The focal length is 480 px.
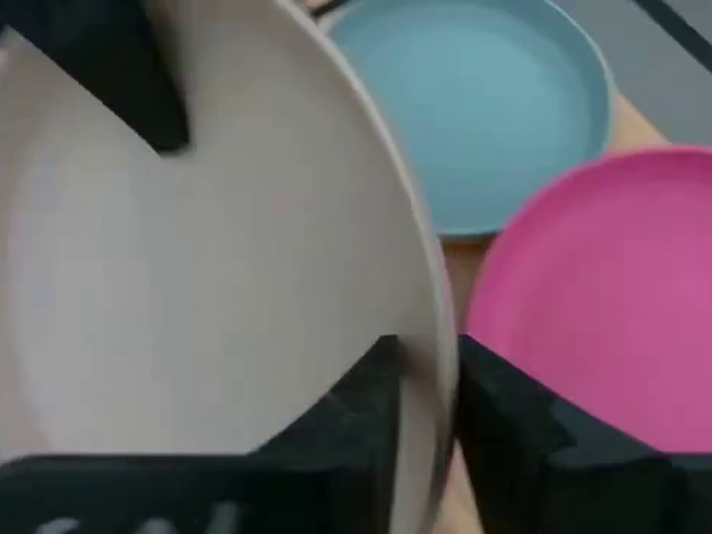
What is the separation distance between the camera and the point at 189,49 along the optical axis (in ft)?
0.42

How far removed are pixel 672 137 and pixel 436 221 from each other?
4.619 feet

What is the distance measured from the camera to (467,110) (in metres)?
0.31

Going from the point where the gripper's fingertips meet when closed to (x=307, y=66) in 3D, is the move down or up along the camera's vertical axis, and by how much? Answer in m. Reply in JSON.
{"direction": "up", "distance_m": 0.064}

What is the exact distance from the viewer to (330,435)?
6.2 centimetres

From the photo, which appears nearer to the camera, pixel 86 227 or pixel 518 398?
pixel 518 398

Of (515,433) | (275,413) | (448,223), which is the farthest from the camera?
(448,223)

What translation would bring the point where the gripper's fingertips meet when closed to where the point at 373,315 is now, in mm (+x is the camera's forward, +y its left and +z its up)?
(4, 13, 8)

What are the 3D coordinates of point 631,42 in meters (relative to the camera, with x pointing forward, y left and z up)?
(1.462, -0.871, 0.711)

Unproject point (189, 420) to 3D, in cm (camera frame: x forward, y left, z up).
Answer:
(15.3, 5.2, -4.8)

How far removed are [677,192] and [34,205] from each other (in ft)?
0.91

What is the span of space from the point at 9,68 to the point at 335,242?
12.4cm

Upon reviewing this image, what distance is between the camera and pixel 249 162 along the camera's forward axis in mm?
130

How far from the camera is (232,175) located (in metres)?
0.14

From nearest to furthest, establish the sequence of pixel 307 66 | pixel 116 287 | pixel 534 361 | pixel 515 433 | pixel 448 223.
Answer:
pixel 515 433 < pixel 307 66 < pixel 116 287 < pixel 534 361 < pixel 448 223

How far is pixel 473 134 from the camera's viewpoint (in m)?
0.30

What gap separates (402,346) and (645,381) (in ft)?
0.58

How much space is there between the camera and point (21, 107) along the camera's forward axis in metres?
0.16

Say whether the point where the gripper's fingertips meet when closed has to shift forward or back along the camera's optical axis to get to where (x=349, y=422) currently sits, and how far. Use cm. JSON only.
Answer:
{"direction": "back", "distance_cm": 4.2}

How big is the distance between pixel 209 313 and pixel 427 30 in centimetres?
26.8

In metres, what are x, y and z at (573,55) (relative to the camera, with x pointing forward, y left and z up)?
(0.304, -0.142, 0.138)

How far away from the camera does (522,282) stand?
230 millimetres

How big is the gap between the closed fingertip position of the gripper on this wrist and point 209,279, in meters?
0.07

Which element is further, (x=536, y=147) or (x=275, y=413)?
(x=536, y=147)

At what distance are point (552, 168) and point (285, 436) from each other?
0.27 meters

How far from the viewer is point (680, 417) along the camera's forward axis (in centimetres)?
21.2

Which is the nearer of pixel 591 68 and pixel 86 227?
pixel 86 227
